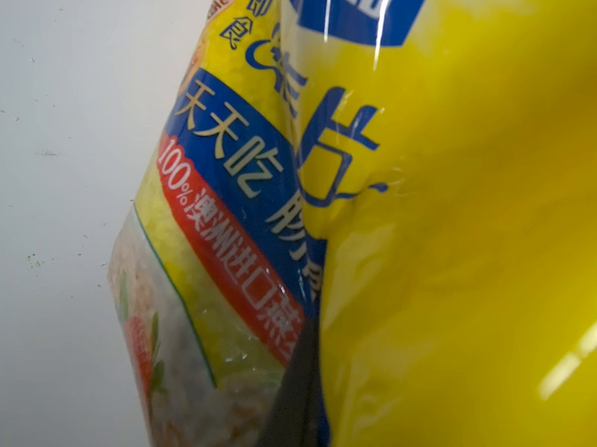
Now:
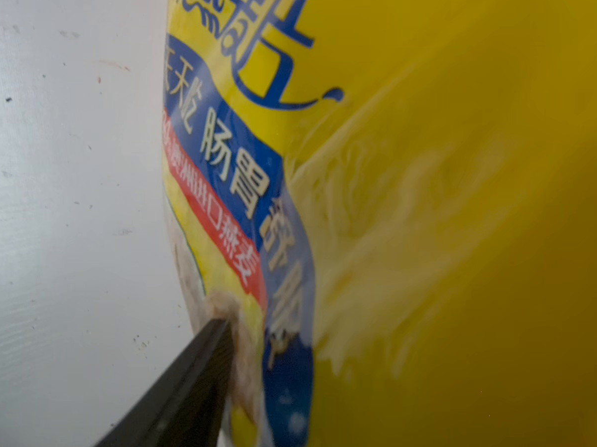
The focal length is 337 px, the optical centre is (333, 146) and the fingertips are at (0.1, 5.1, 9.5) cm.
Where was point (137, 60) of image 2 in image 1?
out of view
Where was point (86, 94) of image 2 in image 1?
[44, 5]
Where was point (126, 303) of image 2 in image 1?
[30, 222]
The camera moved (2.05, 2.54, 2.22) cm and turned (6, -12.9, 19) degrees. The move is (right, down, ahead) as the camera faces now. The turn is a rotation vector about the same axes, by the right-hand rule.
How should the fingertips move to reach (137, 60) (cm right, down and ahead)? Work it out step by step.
Match in image 1: out of view, so can't triangulate
Depth by eye ≈ 20.8 cm
Right of the camera ≈ -12.1 cm
Down from the camera ≈ -5.0 cm
From the fingertips = (right, down, depth) - fingertips = (-12.1, -5.0, 20.8) - (0.1, 5.1, 9.5) = (-12.2, -10.1, 11.3) cm
Between the fingers? no
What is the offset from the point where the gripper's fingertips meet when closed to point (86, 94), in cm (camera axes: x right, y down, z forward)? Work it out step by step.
Match in image 1: (44, 5)
Lens distortion: small
Without the rotation = (44, 5) rotated by (-6, 12.9, -19) degrees = (141, 134)
Disparity in x = 141 - 86 = 55 px
Pixels from centre = 141 - 333 = -192 px
Depth = (focal length · move right - pixels from centre · move ahead) / disparity = (337 · 2.05 - (-192) · 2.22) / 55 = (690.85 - (-426.24)) / 55 = 1117.09 / 55 = 20.3 cm
Right of the camera ≈ -14.9 cm
Down from the camera ≈ -2.9 cm
From the fingertips = (right, down, depth) - fingertips = (-14.9, -2.9, 20.3) - (0.1, 5.1, 9.5) = (-15.0, -8.0, 10.8) cm
Between the fingers? no
